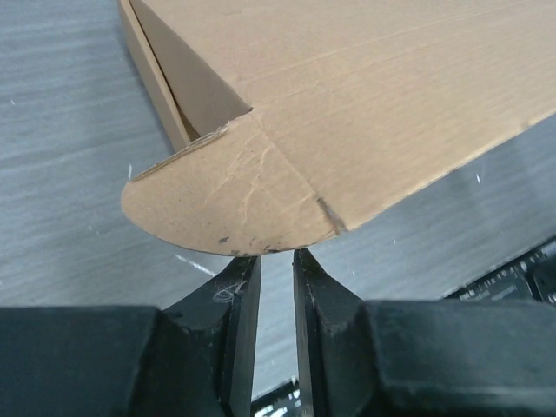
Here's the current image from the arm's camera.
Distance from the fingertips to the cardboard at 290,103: 6.1 centimetres.
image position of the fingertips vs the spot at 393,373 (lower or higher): Higher.
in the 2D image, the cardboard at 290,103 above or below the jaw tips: Above.
